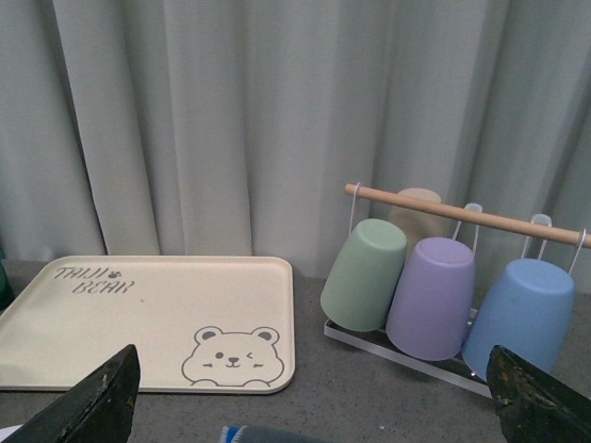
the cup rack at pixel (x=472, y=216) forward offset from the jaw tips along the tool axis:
33 cm
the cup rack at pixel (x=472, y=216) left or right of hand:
right
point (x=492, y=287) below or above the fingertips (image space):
above
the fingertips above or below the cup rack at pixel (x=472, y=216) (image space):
below
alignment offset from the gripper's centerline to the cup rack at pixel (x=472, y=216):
20 cm right / 11 cm down
